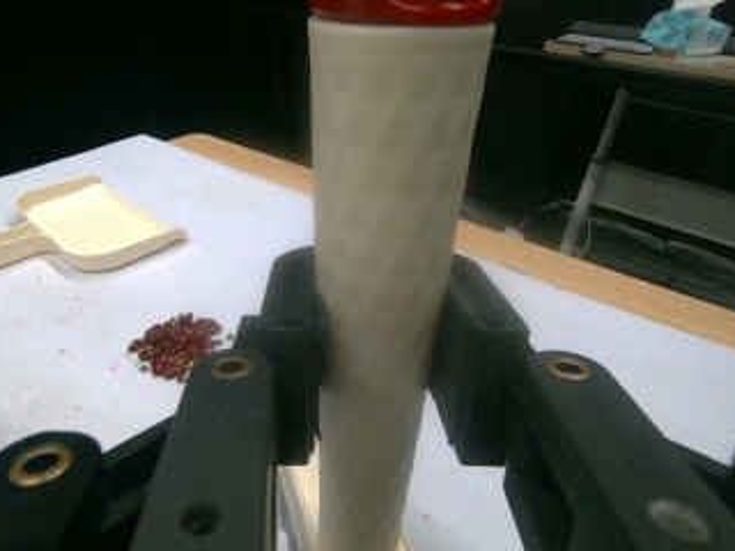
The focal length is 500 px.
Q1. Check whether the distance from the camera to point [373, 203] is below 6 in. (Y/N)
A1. Y.

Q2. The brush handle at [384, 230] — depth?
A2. I'd say 3.0 in.

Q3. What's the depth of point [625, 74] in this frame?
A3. 39.2 in from the camera.

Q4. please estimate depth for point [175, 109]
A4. Estimated at 57.4 in.

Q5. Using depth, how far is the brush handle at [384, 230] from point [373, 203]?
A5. Roughly 0.2 in in a straight line.

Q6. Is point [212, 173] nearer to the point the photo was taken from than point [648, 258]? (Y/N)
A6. Y.

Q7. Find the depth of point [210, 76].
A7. Depth: 60.1 in.

